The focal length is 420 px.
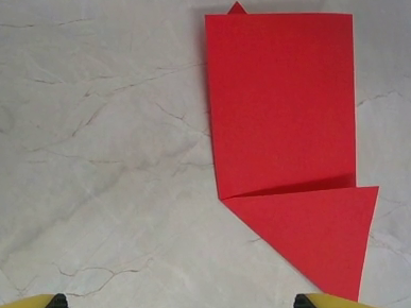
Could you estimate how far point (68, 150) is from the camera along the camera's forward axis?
0.566 ft

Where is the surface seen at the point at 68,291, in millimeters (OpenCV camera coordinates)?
(-57, 57, 169)

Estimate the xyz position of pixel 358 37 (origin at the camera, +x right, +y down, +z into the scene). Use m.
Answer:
(0.107, -0.082, 0.300)

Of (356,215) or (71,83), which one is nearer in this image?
(71,83)

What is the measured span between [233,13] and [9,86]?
0.418ft

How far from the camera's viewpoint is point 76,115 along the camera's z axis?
0.575 ft

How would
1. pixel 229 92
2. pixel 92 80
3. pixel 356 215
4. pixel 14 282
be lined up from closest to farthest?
pixel 14 282 < pixel 92 80 < pixel 229 92 < pixel 356 215

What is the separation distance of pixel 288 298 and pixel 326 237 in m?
0.043

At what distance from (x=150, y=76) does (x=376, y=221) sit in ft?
0.651

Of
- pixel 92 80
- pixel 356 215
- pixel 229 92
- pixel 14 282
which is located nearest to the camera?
pixel 14 282

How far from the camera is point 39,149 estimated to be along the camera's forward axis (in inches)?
6.51

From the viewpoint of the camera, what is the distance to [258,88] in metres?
0.235

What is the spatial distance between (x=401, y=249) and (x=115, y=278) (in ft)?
0.761

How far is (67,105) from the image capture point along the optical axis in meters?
0.173

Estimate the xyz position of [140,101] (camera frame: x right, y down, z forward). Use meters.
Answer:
(-0.030, -0.025, 0.194)

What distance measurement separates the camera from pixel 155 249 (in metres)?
0.195

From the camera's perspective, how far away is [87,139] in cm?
17.8

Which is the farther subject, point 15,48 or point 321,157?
point 321,157

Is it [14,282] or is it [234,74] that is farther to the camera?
[234,74]

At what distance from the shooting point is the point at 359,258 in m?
0.268

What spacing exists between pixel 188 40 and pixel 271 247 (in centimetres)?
12.3

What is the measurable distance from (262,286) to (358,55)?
174 millimetres

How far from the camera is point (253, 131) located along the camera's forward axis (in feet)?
0.764
